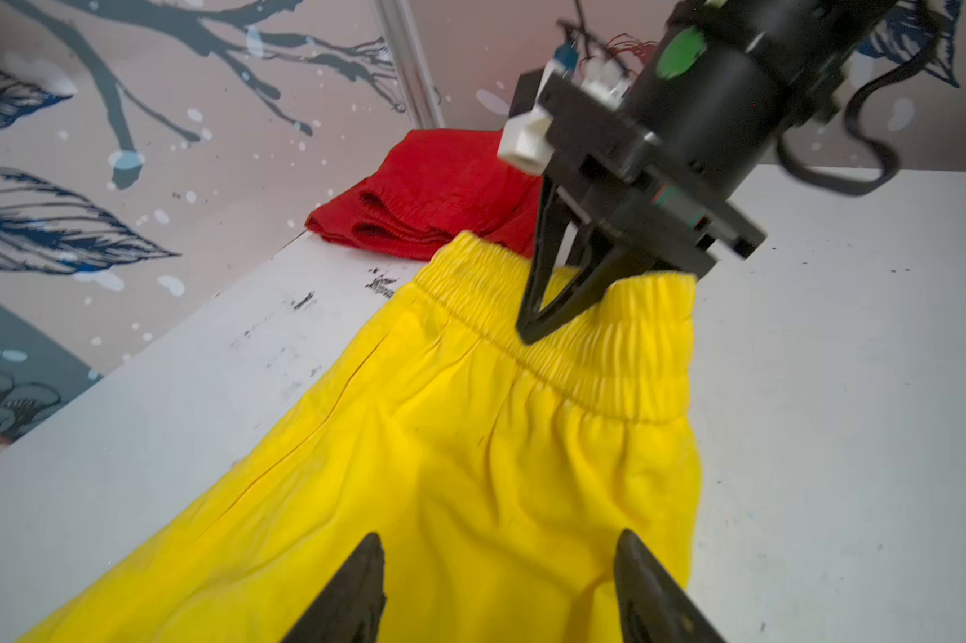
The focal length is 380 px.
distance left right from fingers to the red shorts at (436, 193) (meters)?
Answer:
Should be 0.061m left.
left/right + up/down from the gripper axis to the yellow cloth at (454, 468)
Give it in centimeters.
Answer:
Go 2.0cm left and 6.3cm down.
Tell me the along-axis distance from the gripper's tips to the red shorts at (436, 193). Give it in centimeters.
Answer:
That'd be 38.2cm.
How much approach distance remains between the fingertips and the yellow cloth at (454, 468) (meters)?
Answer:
Close to 0.087m.
